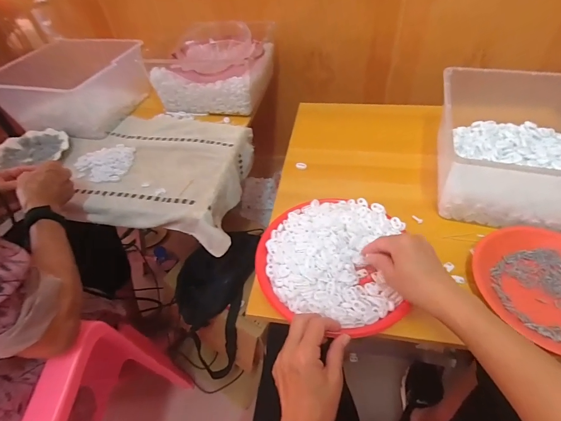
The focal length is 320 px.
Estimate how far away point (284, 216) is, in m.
0.468
